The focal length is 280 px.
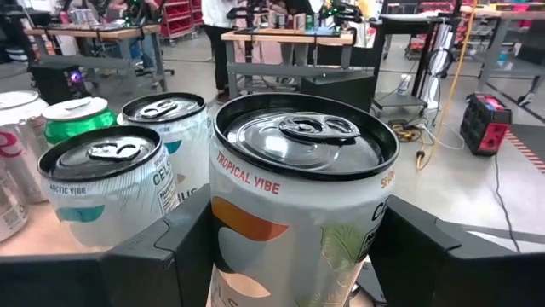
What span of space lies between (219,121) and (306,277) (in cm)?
5.0

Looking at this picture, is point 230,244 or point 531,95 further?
point 531,95

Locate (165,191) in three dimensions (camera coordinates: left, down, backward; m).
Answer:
(0.056, 0.022, -0.148)

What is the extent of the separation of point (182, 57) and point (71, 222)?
537.6 centimetres

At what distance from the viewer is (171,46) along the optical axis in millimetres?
5560

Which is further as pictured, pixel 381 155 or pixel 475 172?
pixel 475 172

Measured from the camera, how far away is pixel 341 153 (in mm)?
77

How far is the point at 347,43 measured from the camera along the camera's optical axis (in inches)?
93.42

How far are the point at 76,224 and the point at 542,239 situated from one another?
2157mm

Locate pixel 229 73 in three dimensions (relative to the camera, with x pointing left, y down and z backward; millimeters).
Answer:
(422, -778, -2811)

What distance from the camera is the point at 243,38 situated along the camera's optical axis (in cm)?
255.9

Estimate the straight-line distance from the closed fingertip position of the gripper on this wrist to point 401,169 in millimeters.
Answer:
2238

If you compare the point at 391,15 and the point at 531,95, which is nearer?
the point at 391,15

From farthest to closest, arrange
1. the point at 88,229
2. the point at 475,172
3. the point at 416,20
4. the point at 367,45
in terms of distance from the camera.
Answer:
the point at 367,45, the point at 416,20, the point at 475,172, the point at 88,229

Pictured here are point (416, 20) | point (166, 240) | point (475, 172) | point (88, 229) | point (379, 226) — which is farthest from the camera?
point (416, 20)

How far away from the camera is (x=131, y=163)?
0.430ft

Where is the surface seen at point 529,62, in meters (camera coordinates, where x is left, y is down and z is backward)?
(-3.006, -1.019, -3.193)

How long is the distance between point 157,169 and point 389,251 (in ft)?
0.366

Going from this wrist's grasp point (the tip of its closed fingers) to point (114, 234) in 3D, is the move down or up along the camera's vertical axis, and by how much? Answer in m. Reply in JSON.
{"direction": "down", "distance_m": 0.022}

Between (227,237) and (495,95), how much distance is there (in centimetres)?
430.7

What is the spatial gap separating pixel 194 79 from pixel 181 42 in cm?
253.1

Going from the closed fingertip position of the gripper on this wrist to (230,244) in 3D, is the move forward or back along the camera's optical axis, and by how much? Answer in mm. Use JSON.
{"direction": "back", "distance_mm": 31}

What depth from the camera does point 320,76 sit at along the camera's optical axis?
229.6cm

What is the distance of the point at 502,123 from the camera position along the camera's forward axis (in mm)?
2066

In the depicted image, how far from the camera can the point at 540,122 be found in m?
2.732

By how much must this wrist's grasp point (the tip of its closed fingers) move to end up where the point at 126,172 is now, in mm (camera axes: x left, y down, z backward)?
(77, -8, -18)

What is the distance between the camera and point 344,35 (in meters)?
2.476
